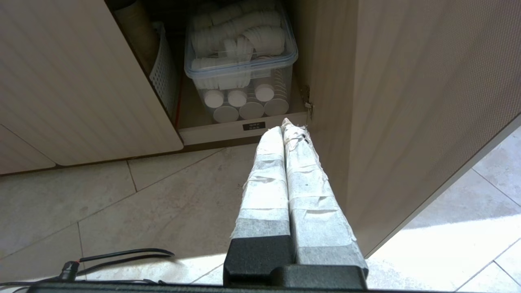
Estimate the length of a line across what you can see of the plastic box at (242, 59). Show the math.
Real size ≈ 29.7 cm
Edge pixels: (185, 68), (297, 52)
Apparent size = sqrt((297 - 185)^2 + (68 - 52)^2) = 113 px
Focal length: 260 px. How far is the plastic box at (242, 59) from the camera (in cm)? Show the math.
Depth = focal length * real size / apparent size = 260 * 29.7 / 113 = 68.3 cm
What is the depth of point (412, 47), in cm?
28.6
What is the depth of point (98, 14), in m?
0.480
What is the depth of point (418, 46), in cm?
27.6
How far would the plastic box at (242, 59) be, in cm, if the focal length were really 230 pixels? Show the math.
Depth = focal length * real size / apparent size = 230 * 29.7 / 113 = 60.5 cm
